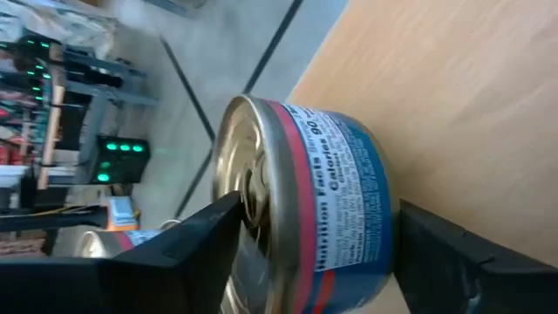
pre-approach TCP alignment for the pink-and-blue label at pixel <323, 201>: Right by 0.002 metres; up by 0.017 metres
